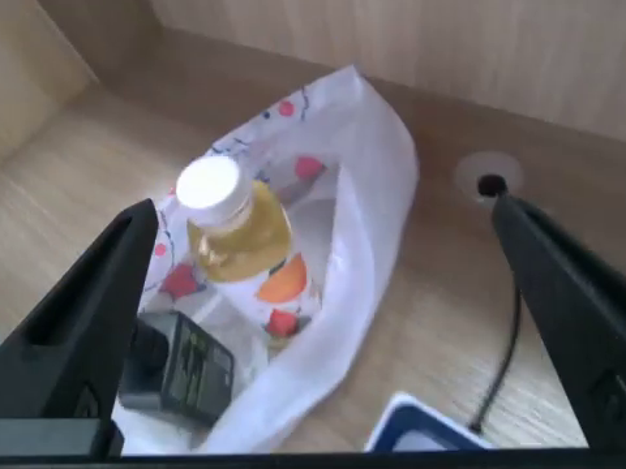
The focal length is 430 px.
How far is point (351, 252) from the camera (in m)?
0.306
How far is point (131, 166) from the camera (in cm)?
52.1
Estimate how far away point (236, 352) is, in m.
0.353
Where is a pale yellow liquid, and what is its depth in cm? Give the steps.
Position in the image: (236, 253)
Opposite edges: (199, 265), (283, 212)
Apparent size = √((283 - 199)² + (265 - 212)²) = 99 px
Real size ≈ 6.1 cm
Depth = focal length · real size / apparent size = 430 · 6.1 / 99 = 26.5 cm
